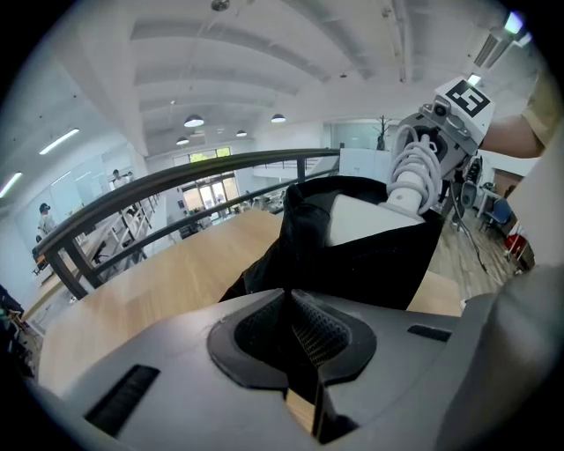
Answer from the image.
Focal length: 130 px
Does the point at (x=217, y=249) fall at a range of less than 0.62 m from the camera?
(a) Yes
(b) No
(a)
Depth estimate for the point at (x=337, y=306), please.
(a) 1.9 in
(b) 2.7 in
(b)
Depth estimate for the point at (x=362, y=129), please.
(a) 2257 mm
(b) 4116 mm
(b)
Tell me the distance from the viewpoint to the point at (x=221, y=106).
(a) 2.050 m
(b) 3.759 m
(b)
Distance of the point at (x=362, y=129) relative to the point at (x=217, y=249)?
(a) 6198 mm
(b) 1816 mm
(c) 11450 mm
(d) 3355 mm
(a)
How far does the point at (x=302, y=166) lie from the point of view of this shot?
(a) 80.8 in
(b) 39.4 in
(b)
